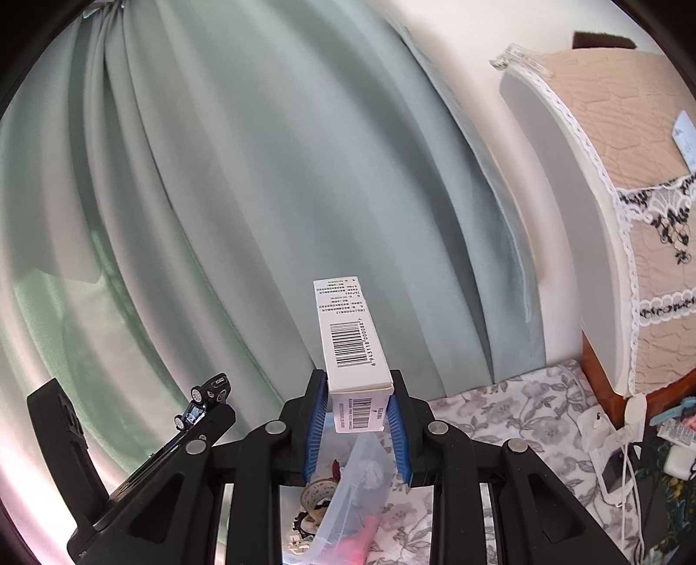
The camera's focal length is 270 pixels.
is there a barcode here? Yes.
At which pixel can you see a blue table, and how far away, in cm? No blue table in this image.
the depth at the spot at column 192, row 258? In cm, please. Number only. 48.3
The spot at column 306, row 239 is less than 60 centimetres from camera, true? Yes.
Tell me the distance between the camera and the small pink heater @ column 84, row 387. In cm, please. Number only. Small pink heater not visible.
